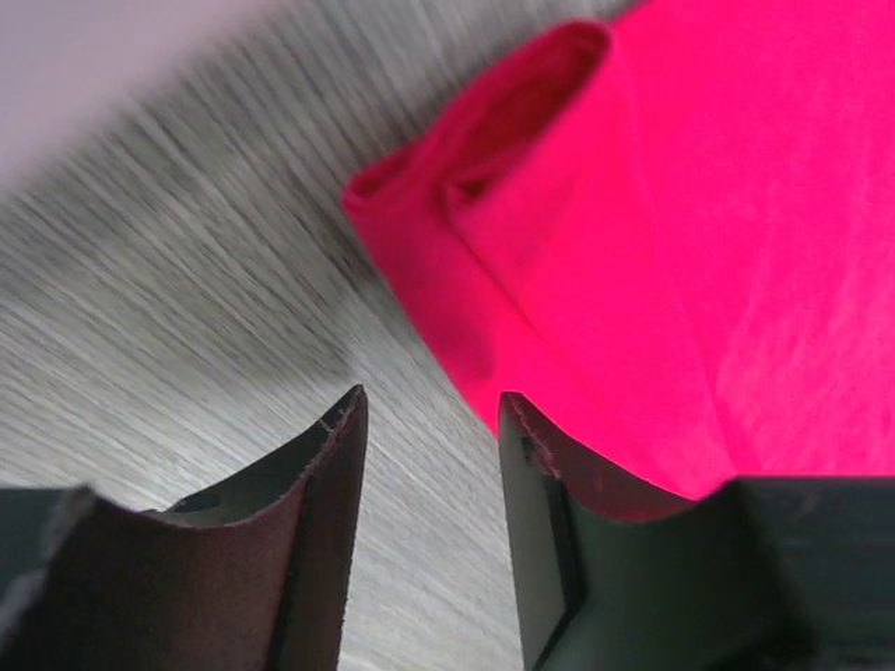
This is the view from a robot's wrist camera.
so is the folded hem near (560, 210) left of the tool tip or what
No
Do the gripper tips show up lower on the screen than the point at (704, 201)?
Yes
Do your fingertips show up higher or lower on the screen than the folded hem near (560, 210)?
Lower
